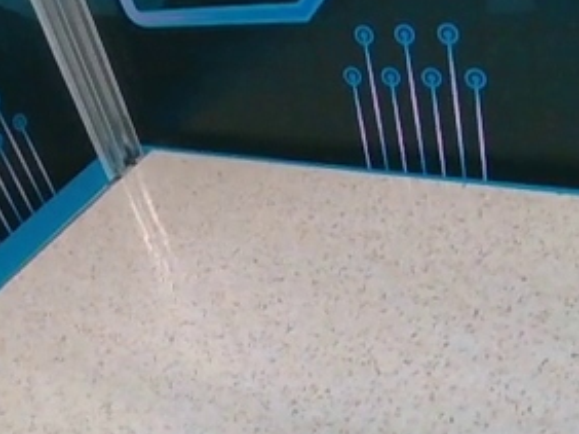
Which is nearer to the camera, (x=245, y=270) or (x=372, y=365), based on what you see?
(x=372, y=365)

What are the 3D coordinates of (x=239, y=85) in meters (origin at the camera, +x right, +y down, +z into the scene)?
(-0.053, -0.132, 0.822)

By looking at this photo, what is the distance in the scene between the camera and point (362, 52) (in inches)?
28.56

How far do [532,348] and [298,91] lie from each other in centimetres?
34.8

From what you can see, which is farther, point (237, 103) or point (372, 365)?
point (237, 103)

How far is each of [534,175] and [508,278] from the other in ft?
0.451

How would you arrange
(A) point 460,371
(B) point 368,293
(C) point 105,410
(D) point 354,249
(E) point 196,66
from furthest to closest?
(E) point 196,66
(D) point 354,249
(B) point 368,293
(C) point 105,410
(A) point 460,371

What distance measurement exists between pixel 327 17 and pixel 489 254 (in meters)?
0.248

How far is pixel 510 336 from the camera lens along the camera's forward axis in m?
0.565

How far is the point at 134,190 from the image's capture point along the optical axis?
84.7 cm

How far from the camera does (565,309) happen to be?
574 millimetres

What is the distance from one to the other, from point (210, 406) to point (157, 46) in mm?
432

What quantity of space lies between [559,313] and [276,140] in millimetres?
362

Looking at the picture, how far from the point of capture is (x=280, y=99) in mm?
806

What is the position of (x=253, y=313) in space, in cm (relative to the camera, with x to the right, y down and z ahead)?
(-3.0, 7.6, 63.9)

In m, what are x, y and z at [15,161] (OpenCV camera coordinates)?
(-0.299, -0.061, 0.848)

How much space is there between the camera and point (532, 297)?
59.0cm

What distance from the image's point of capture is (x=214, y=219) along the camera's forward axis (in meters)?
0.766

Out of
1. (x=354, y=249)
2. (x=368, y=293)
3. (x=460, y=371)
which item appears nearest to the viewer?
(x=460, y=371)

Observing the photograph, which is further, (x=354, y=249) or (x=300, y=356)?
(x=354, y=249)

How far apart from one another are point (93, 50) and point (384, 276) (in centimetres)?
44.3

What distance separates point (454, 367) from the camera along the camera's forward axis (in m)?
0.552

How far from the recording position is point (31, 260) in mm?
784
